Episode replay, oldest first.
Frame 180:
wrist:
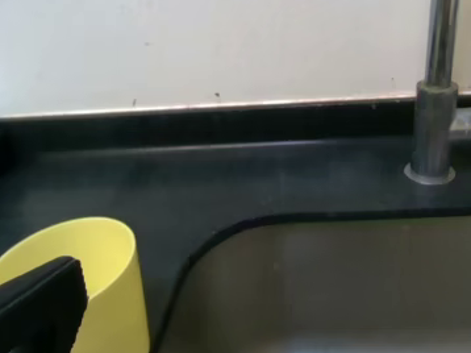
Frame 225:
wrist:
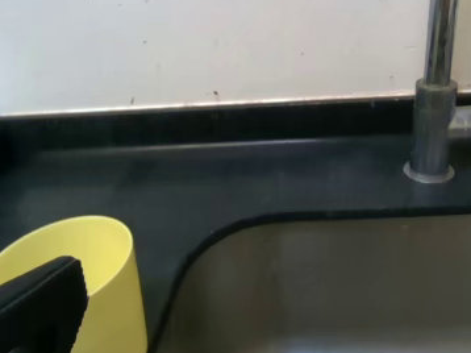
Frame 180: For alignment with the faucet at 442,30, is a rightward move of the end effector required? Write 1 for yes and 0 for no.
1

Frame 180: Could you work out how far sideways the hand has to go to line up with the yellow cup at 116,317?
10.1 centimetres to the left

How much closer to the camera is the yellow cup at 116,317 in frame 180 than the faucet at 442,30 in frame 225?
12.6 centimetres

